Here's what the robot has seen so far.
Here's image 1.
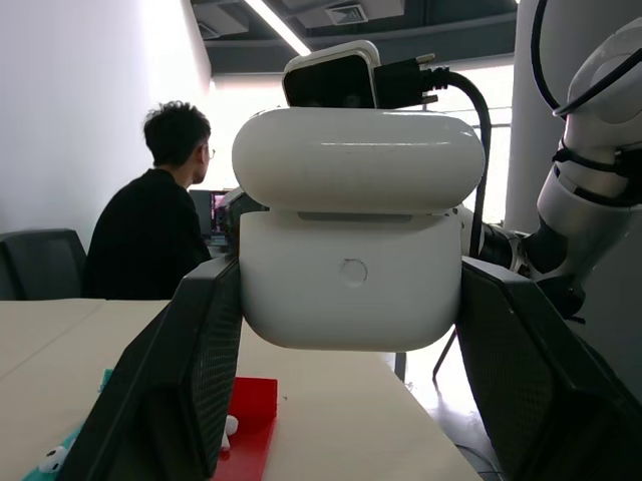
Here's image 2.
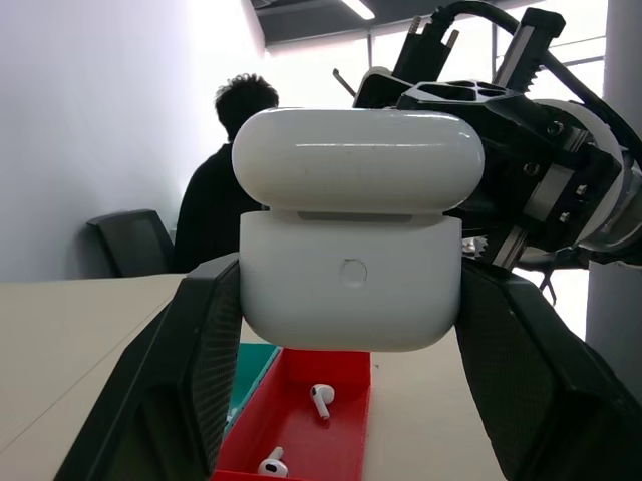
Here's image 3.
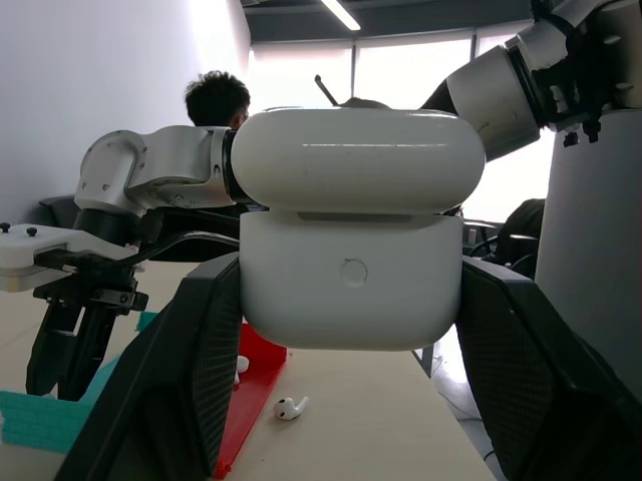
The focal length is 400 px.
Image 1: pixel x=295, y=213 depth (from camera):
88mm
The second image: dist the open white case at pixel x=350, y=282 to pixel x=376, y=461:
233mm
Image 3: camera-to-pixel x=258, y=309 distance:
89mm
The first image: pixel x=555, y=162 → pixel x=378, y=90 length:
203mm
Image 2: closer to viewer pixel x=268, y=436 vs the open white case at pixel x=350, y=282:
the open white case at pixel x=350, y=282
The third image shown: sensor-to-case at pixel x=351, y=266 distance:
86mm
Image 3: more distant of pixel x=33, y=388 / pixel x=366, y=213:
pixel x=33, y=388
